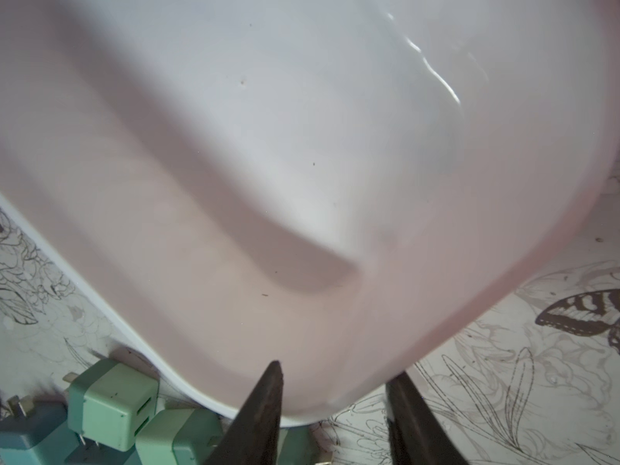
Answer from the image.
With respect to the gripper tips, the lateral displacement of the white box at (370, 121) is 1.6 centimeters right.
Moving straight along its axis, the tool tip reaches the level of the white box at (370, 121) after 7.4 centimeters.
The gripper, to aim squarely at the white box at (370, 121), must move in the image up.
